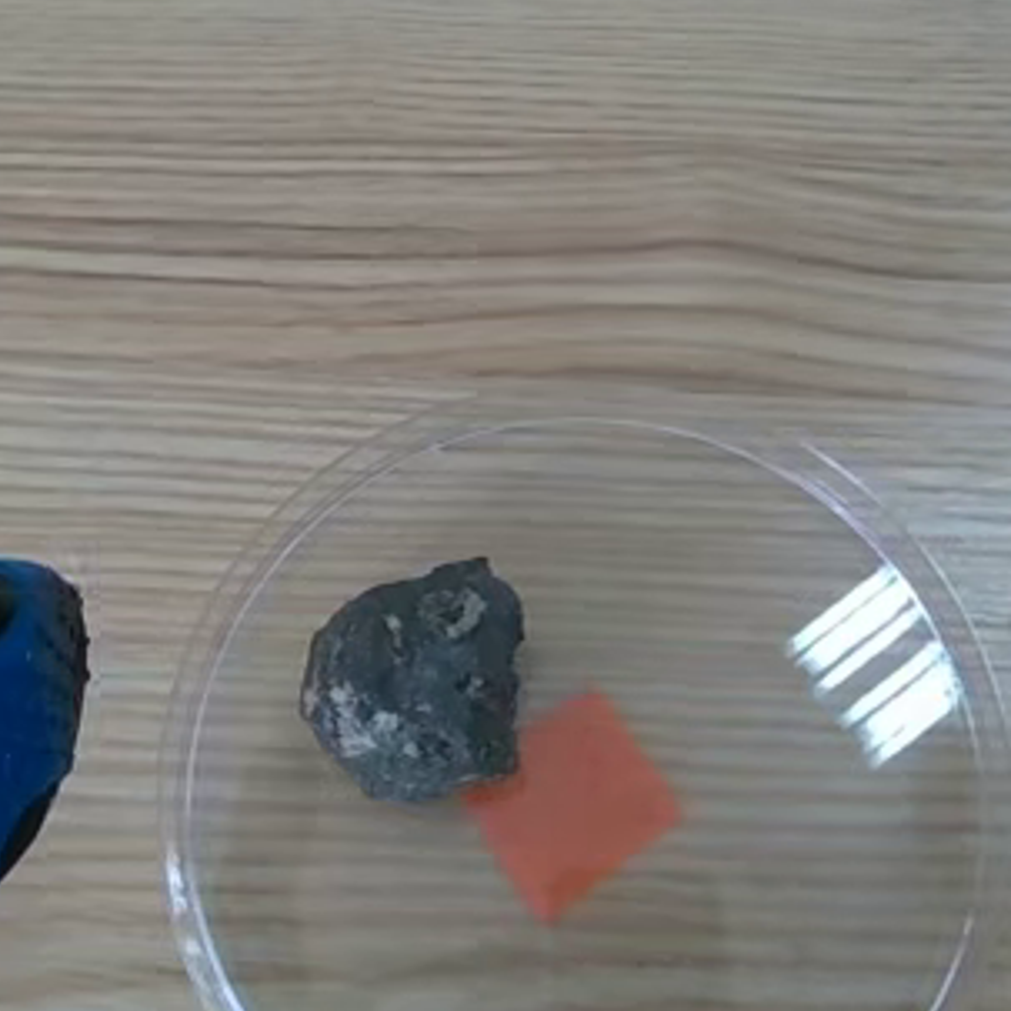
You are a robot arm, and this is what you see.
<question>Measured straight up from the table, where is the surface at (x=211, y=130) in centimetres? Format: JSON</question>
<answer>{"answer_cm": 0.0}</answer>
